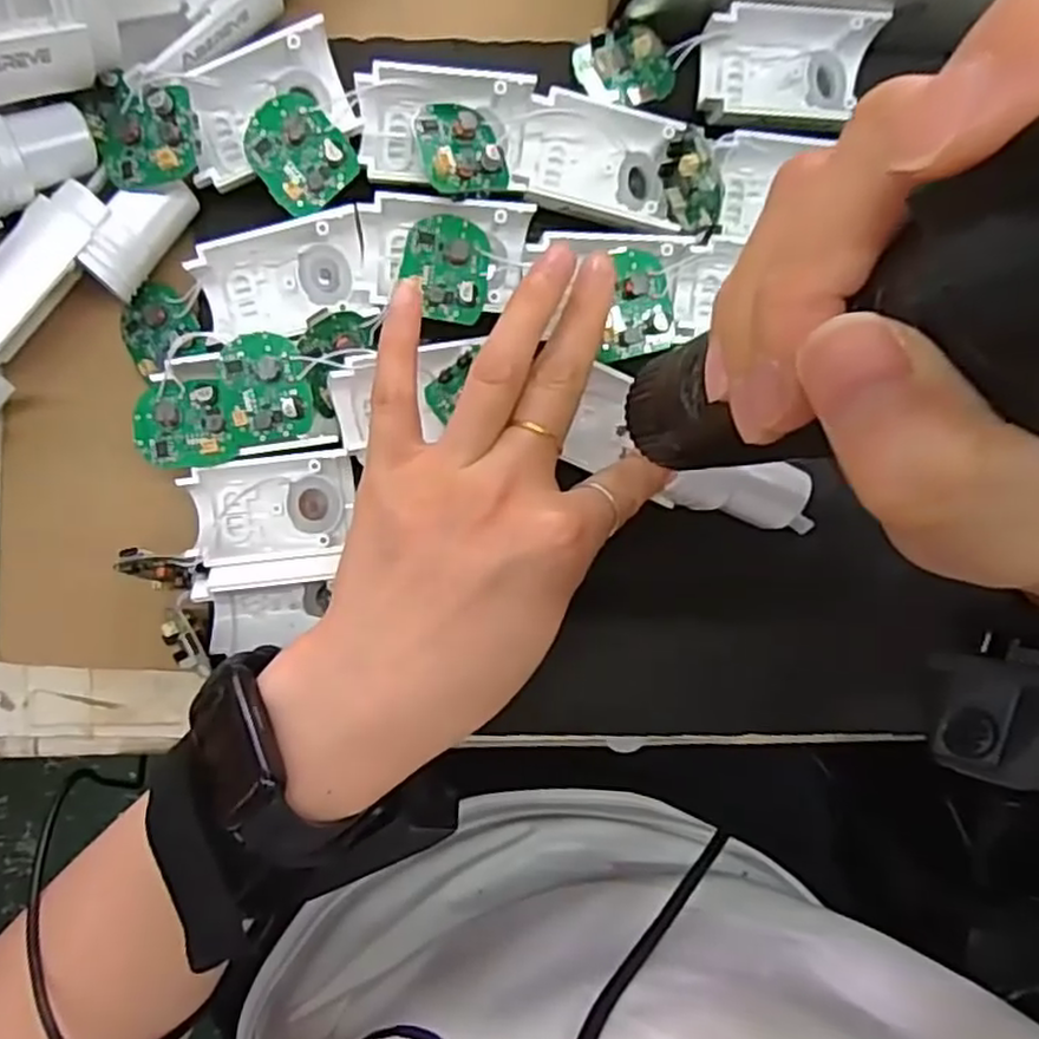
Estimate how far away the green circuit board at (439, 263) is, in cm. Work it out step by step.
Opposite edges: (447, 213), (447, 324)
Physical size ≈ 3.6 cm
Size in the image = 324 - 213 = 111 px
Focal length ≈ 800 px
Depth = focal length * physical size / size in the image = 800 * 3.6 / 111 = 25.9 cm
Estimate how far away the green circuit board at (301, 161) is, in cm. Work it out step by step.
Opposite edges: (259, 106), (338, 197)
Physical size ≈ 3.9 cm
Size in the image = sqrt((338 - 259)^2 + (197 - 106)^2) = 121 px
Depth = focal length * physical size / size in the image = 800 * 3.9 / 121 = 25.8 cm
